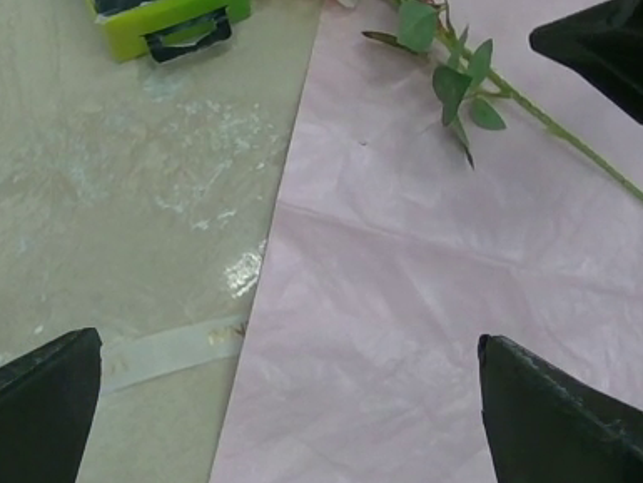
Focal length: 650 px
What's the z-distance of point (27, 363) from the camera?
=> approximately 0.119 meters
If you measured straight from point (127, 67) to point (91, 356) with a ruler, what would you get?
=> approximately 0.321 meters
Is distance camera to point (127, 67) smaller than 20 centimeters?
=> nope
